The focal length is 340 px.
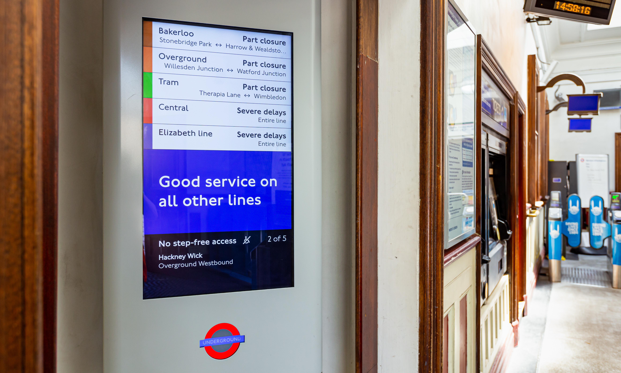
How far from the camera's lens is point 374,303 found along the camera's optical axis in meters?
0.90

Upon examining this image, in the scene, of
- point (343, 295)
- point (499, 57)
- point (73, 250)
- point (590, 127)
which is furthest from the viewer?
point (590, 127)

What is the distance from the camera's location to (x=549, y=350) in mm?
2770

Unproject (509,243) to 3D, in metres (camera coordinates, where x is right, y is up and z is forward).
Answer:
(1.68, -0.48, 2.85)

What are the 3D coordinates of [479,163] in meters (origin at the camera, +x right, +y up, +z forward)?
(0.90, 0.12, 1.79)

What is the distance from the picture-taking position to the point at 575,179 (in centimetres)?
649

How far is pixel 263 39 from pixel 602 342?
12.5 feet

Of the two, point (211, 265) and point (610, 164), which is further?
point (610, 164)

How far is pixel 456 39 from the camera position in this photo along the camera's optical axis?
1401 mm

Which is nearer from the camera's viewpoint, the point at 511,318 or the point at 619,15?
the point at 511,318

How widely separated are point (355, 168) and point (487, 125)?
1.56 metres

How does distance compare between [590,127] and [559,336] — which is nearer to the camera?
[559,336]

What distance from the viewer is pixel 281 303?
2.30 ft

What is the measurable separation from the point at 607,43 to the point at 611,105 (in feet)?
3.73

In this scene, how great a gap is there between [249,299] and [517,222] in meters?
3.05

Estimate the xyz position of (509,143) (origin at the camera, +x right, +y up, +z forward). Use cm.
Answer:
(166, 36, 281)

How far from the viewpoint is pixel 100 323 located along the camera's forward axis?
64 cm

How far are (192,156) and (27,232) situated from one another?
1.06 ft

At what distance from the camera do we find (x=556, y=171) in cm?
605

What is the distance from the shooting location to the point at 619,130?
21.2 feet

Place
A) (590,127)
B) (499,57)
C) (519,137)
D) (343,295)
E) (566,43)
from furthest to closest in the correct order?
1. (566,43)
2. (590,127)
3. (519,137)
4. (499,57)
5. (343,295)

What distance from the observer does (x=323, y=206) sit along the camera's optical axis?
2.80ft

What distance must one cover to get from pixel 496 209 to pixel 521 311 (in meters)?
1.34
